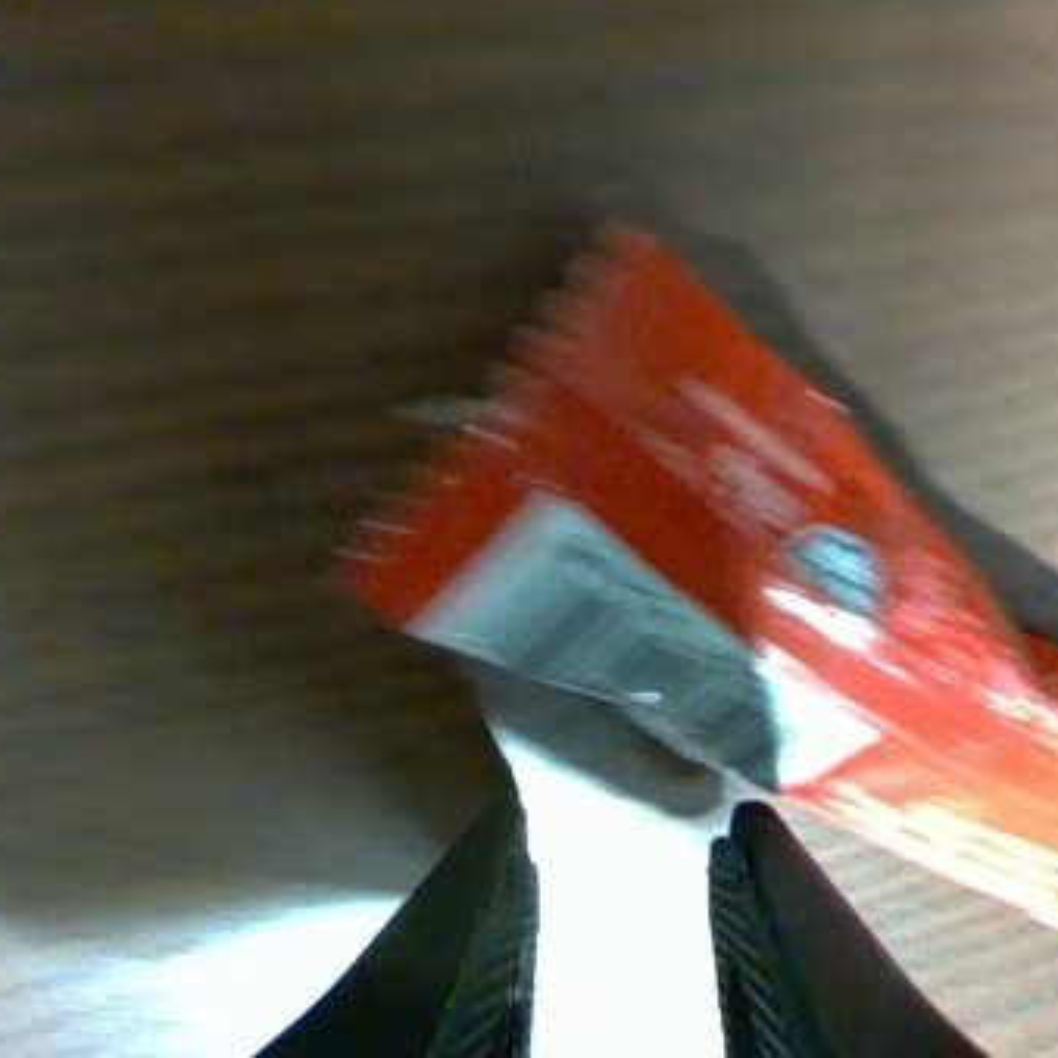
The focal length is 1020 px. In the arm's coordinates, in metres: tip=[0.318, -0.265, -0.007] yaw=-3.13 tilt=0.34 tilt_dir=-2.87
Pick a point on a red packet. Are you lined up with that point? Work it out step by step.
Red packet: at (656, 541)
Going straight down, the gripper lands at: (594, 835)
Offset right in the image ≈ 0.000 m
Offset up in the image ≈ 0.037 m
Image right, in the arm's axes = (cos(yaw), sin(yaw)) = (cos(-3.13), sin(-3.13)) = (-1.000, -0.012)
Image up, in the arm's axes = (-sin(yaw), cos(yaw)) = (0.012, -1.000)
Move = offset right × image right + offset up × image up = 0.000 × (-1.000, -0.012) + 0.037 × (0.012, -1.000) = (0.000, -0.037) m
Target = tip + move = (0.318, -0.265) + (0.000, -0.037) = (0.318, -0.302) m
Length of the move = √(0.000² + (-0.037)²) = 0.037 m
Lined up (within 0.02 m)? 0.037 ≥ 0.02, so no
